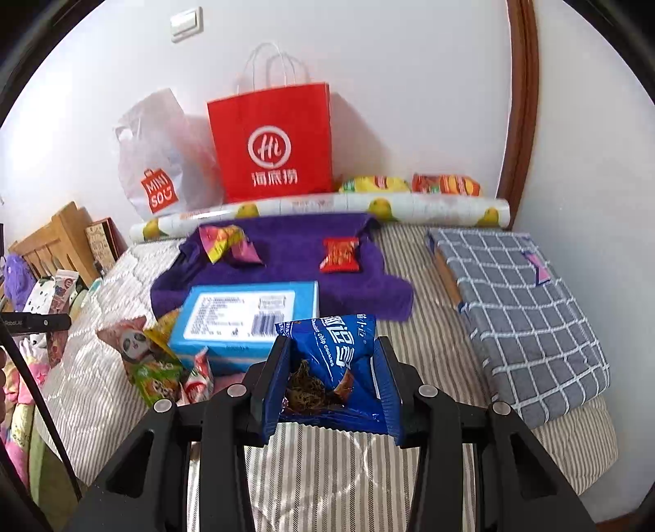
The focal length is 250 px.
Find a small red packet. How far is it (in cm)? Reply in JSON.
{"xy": [341, 255], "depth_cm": 37.2}
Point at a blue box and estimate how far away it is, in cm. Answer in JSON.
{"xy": [246, 315], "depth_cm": 23.9}
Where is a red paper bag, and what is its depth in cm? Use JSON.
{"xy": [272, 143], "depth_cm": 41.3}
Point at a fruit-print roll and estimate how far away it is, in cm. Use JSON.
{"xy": [328, 207], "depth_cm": 44.6}
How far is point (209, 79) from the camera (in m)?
0.391
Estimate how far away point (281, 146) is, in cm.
41.8
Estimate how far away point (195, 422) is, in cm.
6.5
